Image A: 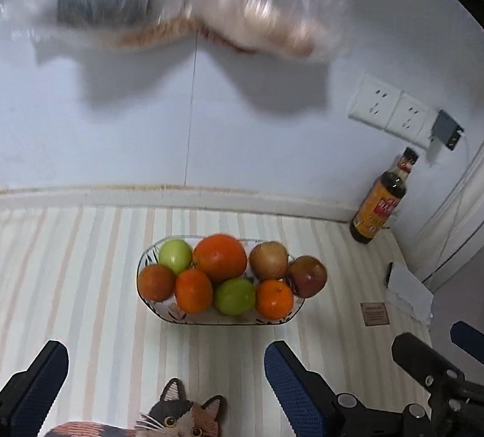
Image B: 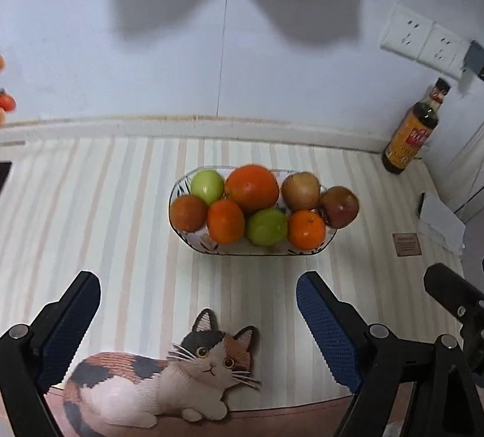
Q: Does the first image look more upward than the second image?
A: Yes.
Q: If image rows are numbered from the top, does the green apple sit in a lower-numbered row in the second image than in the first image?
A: Yes.
